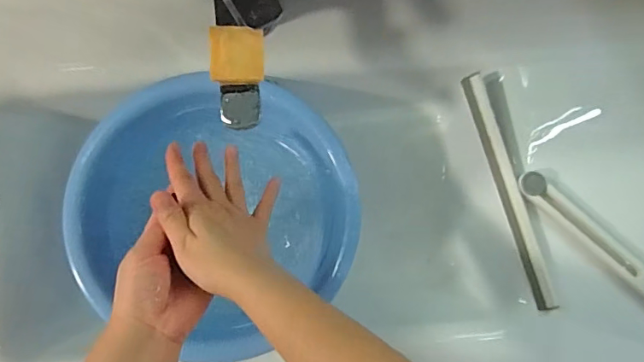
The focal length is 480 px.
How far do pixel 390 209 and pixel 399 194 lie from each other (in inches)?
1.02

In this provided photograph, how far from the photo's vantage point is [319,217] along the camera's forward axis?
24.29 inches

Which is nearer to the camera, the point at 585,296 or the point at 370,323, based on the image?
the point at 585,296

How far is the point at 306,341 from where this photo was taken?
1.173 feet

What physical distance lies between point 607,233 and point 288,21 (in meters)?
0.44

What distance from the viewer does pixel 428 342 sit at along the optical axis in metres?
0.62

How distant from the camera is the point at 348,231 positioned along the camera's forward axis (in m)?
0.54

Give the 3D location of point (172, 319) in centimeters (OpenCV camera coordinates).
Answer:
(-12.3, 11.5, 39.7)

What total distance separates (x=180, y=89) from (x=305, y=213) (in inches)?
8.51

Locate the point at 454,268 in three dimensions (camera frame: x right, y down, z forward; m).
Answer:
(0.178, 0.118, 0.633)

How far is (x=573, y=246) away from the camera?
0.54 metres

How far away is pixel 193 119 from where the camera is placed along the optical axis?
1.974ft

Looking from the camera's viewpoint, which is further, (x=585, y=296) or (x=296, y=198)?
(x=296, y=198)

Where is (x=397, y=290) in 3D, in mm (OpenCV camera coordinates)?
(107, 155, 667)

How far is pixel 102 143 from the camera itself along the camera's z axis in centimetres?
54.8

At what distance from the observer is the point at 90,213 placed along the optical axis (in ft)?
1.81

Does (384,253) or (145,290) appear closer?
(145,290)

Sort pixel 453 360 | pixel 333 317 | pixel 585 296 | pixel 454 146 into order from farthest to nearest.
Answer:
pixel 454 146
pixel 453 360
pixel 585 296
pixel 333 317

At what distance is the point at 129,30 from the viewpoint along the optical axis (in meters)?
0.59

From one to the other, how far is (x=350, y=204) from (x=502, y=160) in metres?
0.18

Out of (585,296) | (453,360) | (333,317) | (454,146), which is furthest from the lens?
(454,146)

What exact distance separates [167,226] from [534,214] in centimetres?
39.3

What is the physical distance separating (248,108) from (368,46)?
210 millimetres
